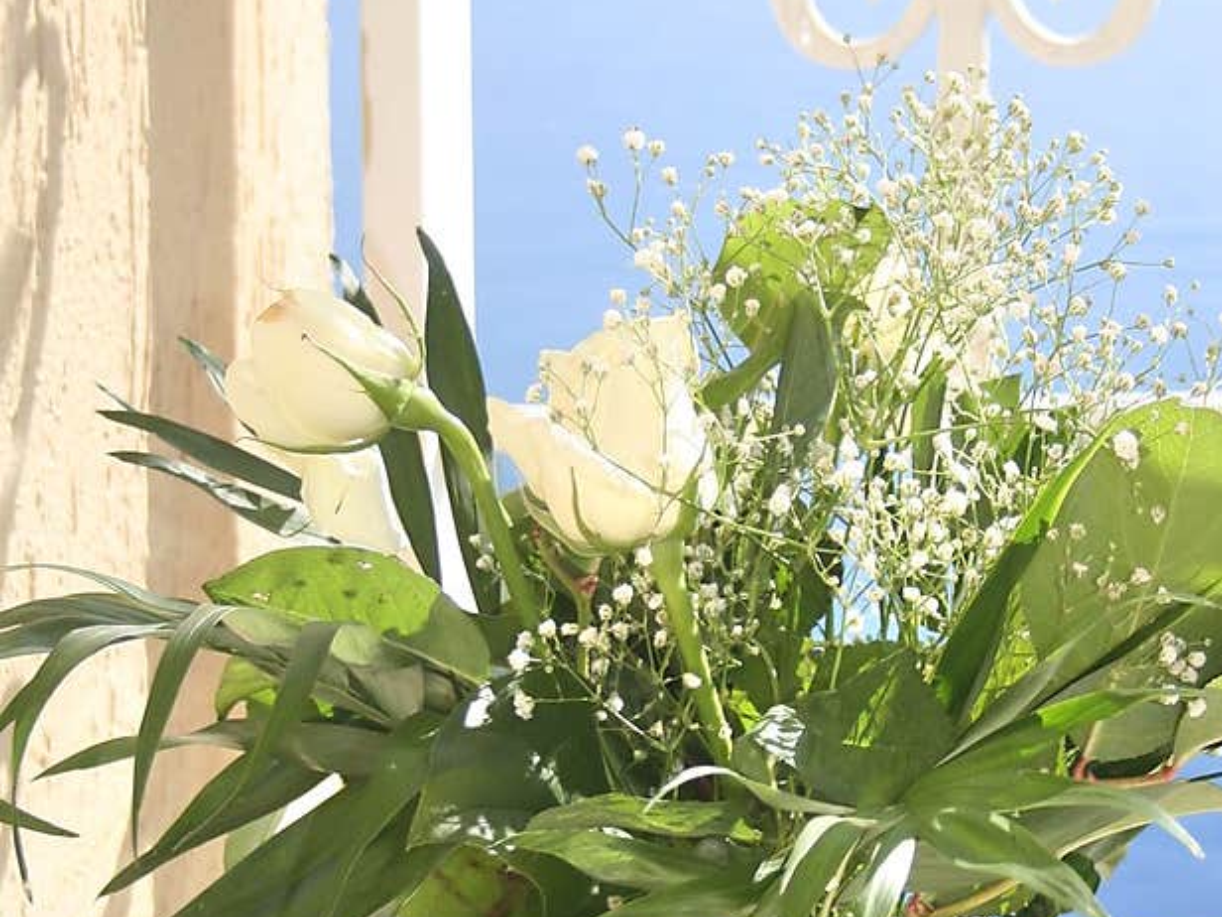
The distance between the lens and the green leaf located at [461, 401] is one thousand two hundred thirty-four millimetres.
Between point [877, 749] and point [141, 330], the lens is nearest to point [877, 749].
The range from the camera to point [308, 554] is one thousand one hundred sixty-three millimetres.
From where the picture was taken, point [859, 657] is about one thousand one hundred seventy-five millimetres away.
